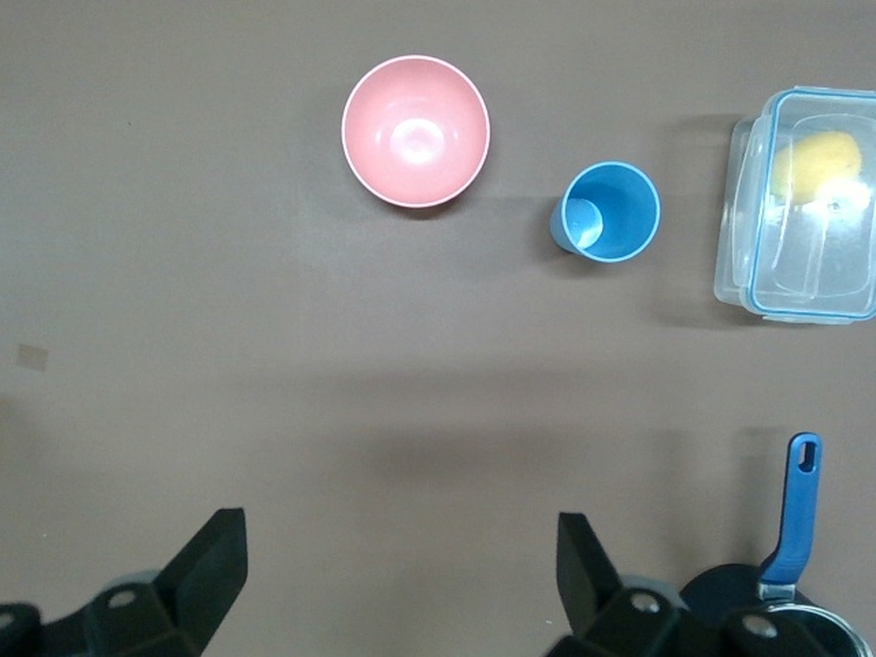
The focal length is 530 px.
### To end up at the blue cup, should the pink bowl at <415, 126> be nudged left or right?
Right.

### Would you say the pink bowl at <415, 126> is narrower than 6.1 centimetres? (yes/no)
No.

